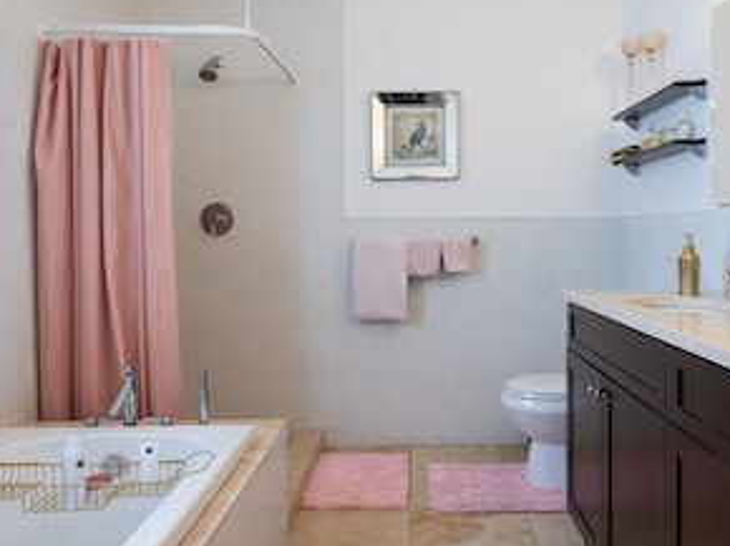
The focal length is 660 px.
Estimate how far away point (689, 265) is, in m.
2.309
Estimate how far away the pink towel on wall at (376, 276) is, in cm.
308.4
